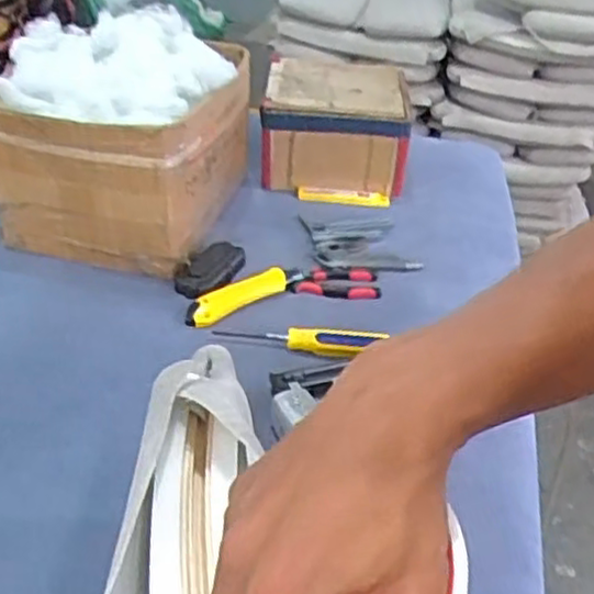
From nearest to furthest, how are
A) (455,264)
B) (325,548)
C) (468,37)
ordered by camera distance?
(325,548)
(455,264)
(468,37)

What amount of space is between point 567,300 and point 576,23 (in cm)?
168.0

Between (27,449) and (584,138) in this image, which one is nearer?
(27,449)

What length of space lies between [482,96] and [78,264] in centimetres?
123.1

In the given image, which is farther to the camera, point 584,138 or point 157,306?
point 584,138

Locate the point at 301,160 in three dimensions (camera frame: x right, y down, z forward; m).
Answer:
(0.006, -0.197, 1.147)

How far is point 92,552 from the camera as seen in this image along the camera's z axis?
64.9 cm

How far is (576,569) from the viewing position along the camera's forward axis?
1.56 m

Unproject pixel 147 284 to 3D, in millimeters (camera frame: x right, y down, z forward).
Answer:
(-184, -15, 974)

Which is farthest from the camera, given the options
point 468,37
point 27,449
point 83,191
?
point 468,37

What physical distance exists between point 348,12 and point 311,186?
1648mm

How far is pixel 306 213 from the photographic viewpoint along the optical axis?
111.5cm

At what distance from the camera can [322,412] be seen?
0.31 m

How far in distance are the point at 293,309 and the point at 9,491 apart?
380mm

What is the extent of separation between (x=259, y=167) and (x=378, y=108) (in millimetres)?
203

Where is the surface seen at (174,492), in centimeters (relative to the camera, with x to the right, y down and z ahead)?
(-6.5, 10.3, 41.3)

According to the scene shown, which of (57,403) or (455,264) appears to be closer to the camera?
(57,403)

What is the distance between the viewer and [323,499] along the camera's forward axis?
0.908 ft

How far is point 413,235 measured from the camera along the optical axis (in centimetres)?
107.2

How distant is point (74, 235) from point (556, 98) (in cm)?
135.6

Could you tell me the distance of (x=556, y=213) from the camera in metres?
2.15

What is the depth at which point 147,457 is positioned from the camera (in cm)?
42.1

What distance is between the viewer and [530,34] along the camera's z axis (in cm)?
180.6
